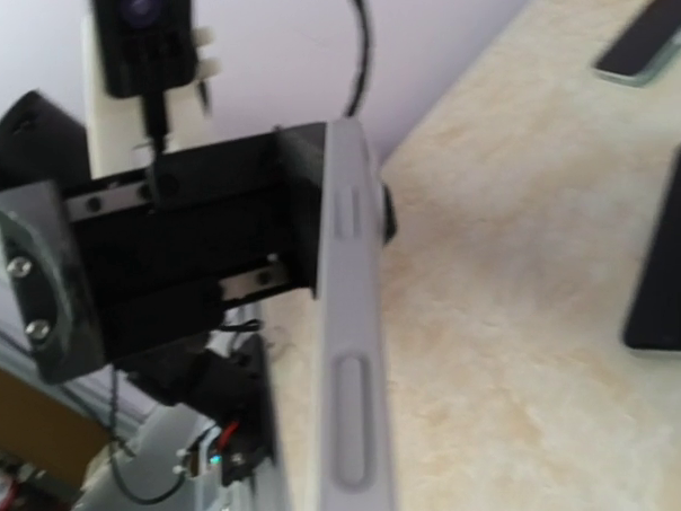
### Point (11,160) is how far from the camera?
approx. 25.0cm

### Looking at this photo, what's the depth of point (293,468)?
approx. 45.1cm

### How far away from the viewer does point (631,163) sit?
approx. 35.6cm

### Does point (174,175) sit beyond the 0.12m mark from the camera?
yes

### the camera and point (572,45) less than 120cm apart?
yes

